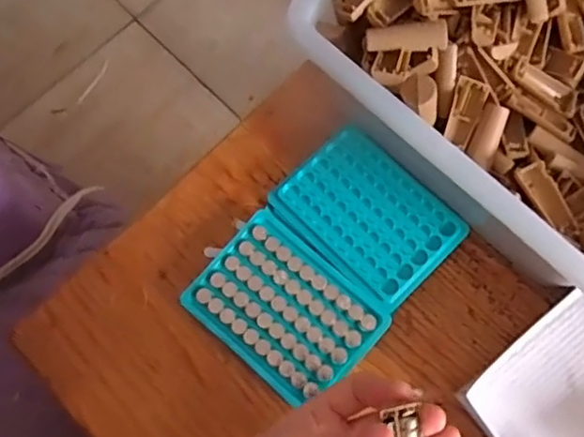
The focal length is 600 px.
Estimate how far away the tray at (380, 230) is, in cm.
46.1
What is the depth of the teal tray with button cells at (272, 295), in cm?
44.1
